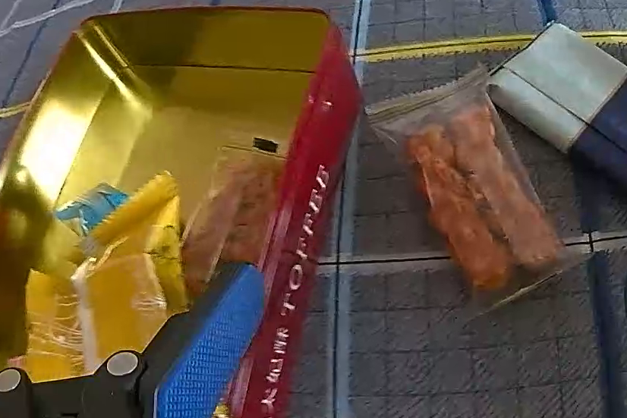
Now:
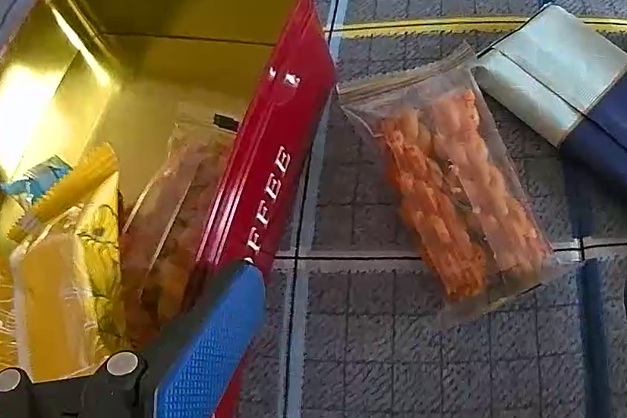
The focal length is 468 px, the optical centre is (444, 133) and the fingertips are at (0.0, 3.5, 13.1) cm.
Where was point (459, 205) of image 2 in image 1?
[481, 209]
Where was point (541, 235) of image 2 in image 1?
[554, 232]
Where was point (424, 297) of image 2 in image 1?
[454, 291]
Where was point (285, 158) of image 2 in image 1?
[325, 175]
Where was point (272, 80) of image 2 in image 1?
[311, 106]
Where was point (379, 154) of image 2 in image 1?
[408, 167]
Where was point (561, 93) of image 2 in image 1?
[566, 105]
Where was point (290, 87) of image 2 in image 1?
[326, 112]
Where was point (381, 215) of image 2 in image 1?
[412, 221]
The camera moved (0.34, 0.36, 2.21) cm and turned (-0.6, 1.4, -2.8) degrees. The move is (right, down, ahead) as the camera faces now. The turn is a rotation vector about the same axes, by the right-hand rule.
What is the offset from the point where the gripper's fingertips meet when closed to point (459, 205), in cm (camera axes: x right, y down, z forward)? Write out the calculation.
Match in image 1: (481, 209)
Lens distortion: small
Corrected for the turn = (481, 209) rotated by (0.6, -1.4, 2.8) degrees = (466, 205)
Parallax in x = 466 - 459 = 7 px, too small to triangulate
Depth ≈ 15.1 cm
Right of the camera = (x - centre x) * depth / focal length = (459 - 444) * 15.1 / 468 = 0.5 cm
Down from the camera = (y - centre y) * depth / focal length = (205 - 133) * 15.1 / 468 = 2.3 cm
From the fingertips = (right, down, depth) - fingertips = (0.5, 2.3, 15.1) - (0.0, 3.5, 13.1) = (0.5, -1.2, 2.0) cm
Would the fingertips close on that exact spot? no
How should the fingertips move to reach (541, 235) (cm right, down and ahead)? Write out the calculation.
Match in image 1: (554, 232)
Lens distortion: small
Corrected for the turn = (554, 232) rotated by (0.6, -1.4, 2.8) degrees = (537, 231)
Parallax in x = 537 - 541 = -4 px, too small to triangulate
Depth ≈ 14.7 cm
Right of the camera ≈ 3.2 cm
Down from the camera ≈ 3.3 cm
From the fingertips = (right, down, depth) - fingertips = (3.2, 3.3, 14.7) - (0.0, 3.5, 13.1) = (3.2, -0.2, 1.6) cm
Would the fingertips close on that exact spot? no
